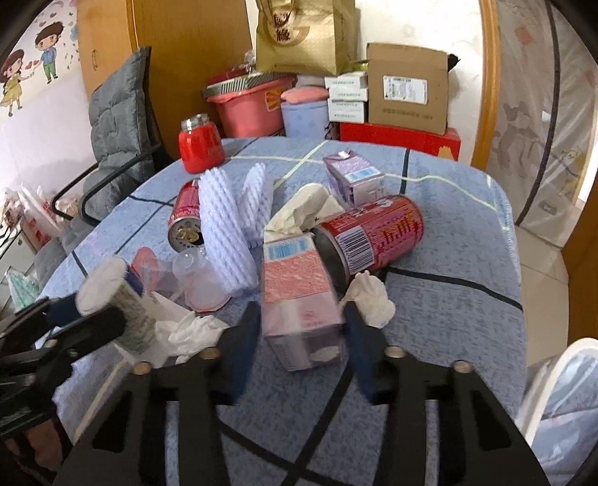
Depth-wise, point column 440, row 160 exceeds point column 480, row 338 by 20.5 centimetres.
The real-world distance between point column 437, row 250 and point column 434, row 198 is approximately 9.0 centimetres.
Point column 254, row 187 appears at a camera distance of 23.2 centimetres.
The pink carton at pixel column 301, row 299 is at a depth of 11.4 centimetres.
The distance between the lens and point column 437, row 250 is 18.6 centimetres.
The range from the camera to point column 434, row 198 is 24.2 centimetres.
